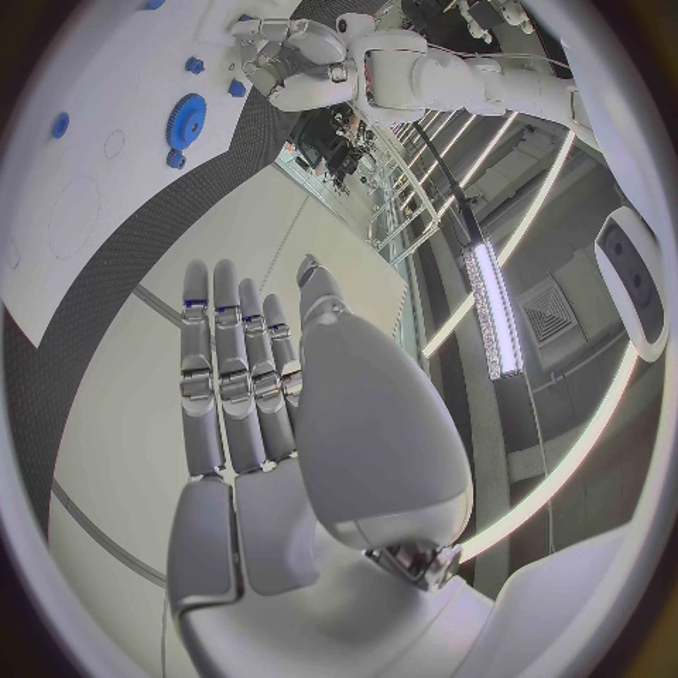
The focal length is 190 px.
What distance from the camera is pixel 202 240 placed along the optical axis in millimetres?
925

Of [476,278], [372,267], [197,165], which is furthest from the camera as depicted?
[372,267]

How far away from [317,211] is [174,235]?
105.9cm

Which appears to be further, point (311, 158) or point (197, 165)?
point (311, 158)

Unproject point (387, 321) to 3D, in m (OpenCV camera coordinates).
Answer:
(0.416, -0.106, 1.408)

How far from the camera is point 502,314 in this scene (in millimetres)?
452

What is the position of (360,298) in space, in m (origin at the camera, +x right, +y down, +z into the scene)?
(0.197, -0.224, 1.316)

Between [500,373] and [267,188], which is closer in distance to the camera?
[500,373]

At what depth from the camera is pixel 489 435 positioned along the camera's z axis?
4.684 feet

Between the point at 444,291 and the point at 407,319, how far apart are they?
630 millimetres

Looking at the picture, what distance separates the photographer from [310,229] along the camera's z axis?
116.9cm

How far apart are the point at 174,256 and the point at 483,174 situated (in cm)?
459.7

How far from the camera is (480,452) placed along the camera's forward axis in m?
1.439

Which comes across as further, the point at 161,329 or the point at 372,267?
the point at 372,267

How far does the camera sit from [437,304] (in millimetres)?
2415

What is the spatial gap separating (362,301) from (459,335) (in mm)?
1588

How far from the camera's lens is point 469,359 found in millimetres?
1877

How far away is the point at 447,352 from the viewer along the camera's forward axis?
215.9cm

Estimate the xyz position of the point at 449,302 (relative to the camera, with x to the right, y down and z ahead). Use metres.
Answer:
(1.548, -0.379, 2.237)

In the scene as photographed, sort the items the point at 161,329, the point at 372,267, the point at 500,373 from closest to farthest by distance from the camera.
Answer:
the point at 500,373 → the point at 161,329 → the point at 372,267

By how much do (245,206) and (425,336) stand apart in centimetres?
227.0

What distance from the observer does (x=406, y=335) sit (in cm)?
239.5

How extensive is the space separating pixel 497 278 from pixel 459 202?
10.81 inches
